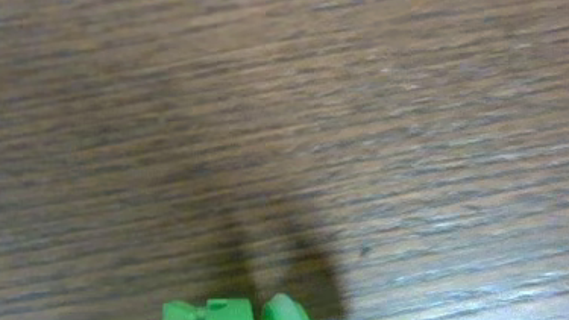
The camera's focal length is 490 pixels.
Q: depth of pixel column 111, row 91
In meters, please. Answer in JSON.
A: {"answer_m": 0.103}
Q: From this vantage point, how far off is pixel column 213, row 182 in meters? Answer in JSON.
A: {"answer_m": 0.105}
Q: Please report the distance between the lens and pixel column 301, row 194. In meters, please. Answer in JSON.
A: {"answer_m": 0.107}
Q: How far off is pixel column 521, row 279 from whoever took this picture in meters? Answer in JSON.
A: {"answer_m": 0.112}
Q: So how far away from us is pixel column 128, row 35 in this picture in meters? Answer in JSON.
A: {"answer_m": 0.103}
Q: If I'm looking through this camera, how far away is pixel column 439, row 138 in meters? Answer in JSON.
A: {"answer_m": 0.110}
